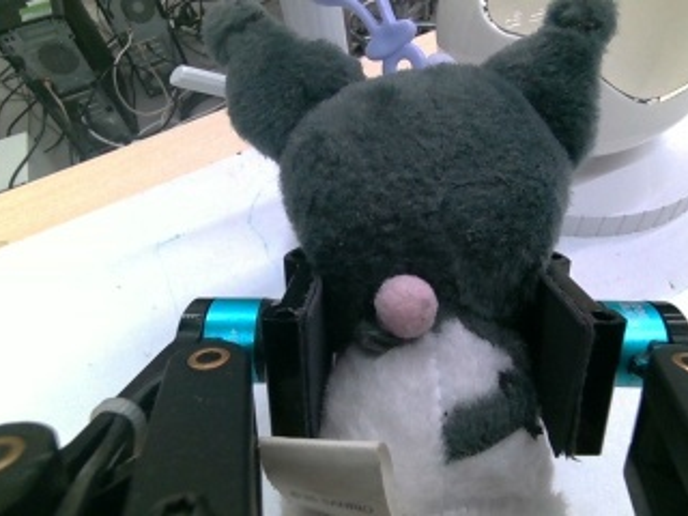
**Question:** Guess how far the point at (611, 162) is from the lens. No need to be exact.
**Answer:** 23 cm

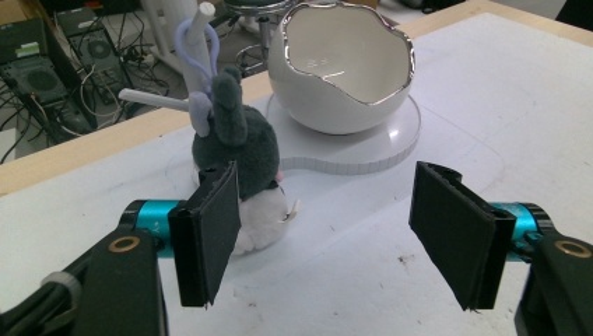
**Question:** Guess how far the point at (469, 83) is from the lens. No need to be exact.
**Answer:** 39 cm

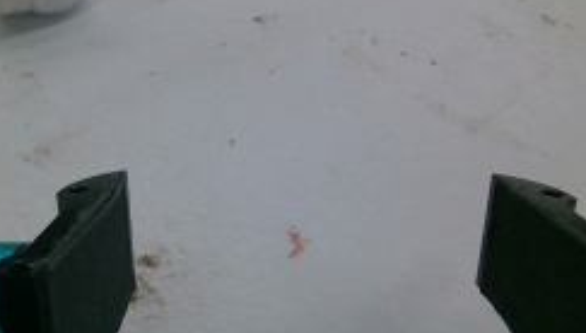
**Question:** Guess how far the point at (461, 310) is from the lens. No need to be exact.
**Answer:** 16 cm

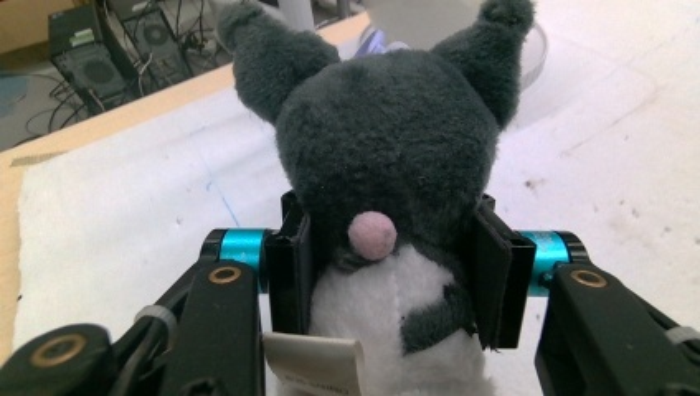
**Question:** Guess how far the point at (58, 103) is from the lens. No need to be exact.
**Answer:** 160 cm

